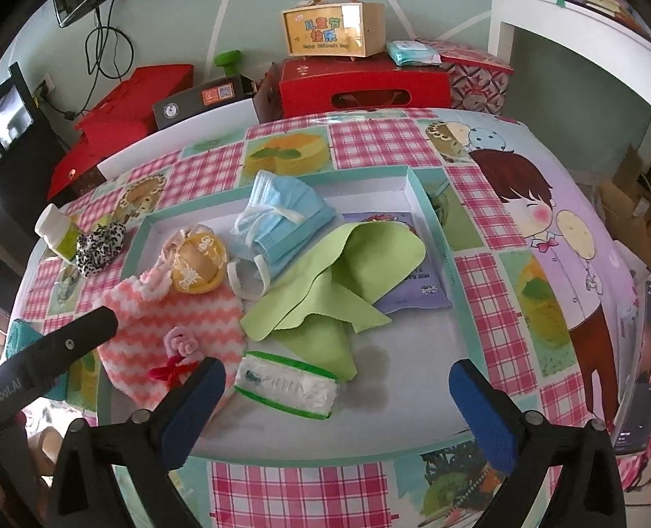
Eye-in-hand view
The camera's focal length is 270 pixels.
The spot at (219, 216) has a depth from the camera of eleven inches.
The depth of the spot at (133, 228) is twelve inches.
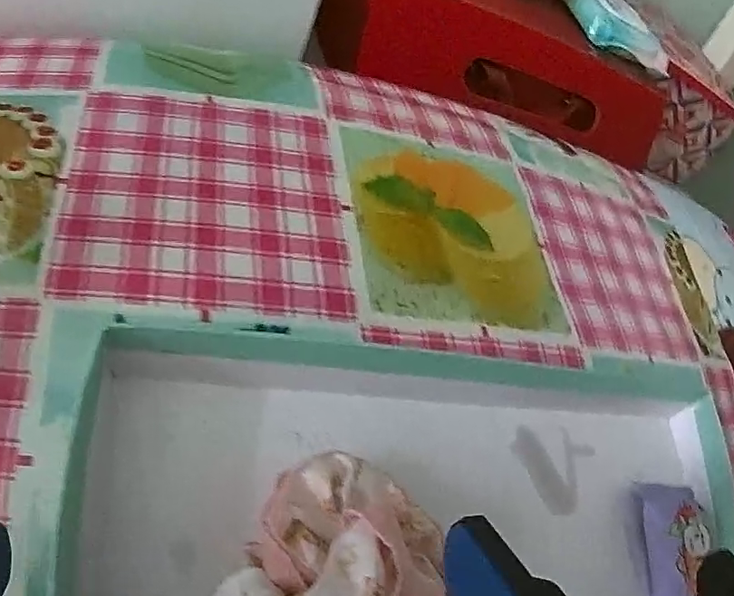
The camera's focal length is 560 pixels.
The spot at (499, 404) has a depth from the camera of nine inches.
The depth of the spot at (379, 572) is five inches.
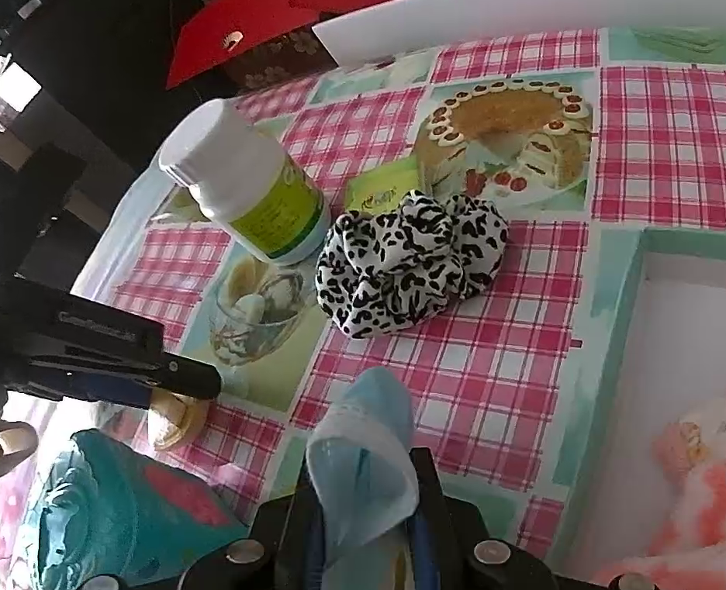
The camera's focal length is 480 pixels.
The spot at (538, 170) has a depth from the camera of nine inches.
The depth of the spot at (190, 557) is six inches.
